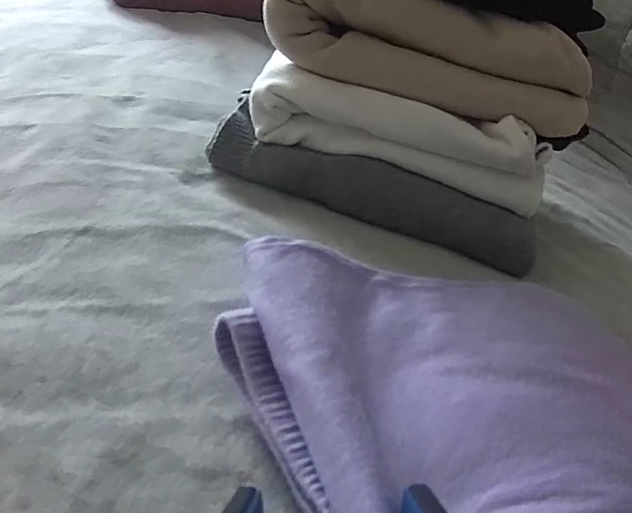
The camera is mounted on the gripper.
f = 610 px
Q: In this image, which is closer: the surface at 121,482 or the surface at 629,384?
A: surface at 121,482
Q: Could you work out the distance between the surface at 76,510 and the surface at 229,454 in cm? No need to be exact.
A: 5
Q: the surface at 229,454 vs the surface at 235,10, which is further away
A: surface at 235,10
